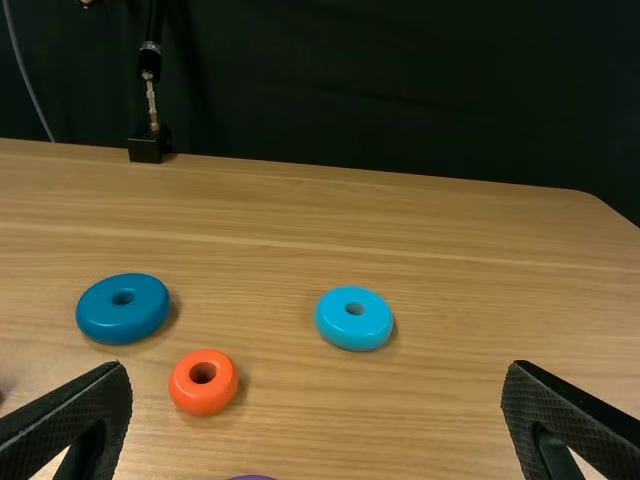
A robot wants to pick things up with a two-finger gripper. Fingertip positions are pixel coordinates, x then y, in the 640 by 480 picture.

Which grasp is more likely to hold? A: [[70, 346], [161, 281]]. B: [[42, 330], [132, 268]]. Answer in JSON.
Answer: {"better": "A", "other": "slips"}

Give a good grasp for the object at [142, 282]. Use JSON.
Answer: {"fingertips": [[62, 330], [182, 298]]}

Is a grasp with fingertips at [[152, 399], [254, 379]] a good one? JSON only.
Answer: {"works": true}

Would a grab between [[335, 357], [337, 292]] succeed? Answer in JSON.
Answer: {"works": true}

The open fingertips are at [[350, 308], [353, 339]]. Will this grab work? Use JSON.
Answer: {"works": false, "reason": "too_narrow"}

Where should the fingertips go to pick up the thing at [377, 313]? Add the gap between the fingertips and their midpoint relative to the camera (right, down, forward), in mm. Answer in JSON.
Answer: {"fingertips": [[303, 312], [402, 334]], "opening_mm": 83, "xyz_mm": [32, 67, 319]}

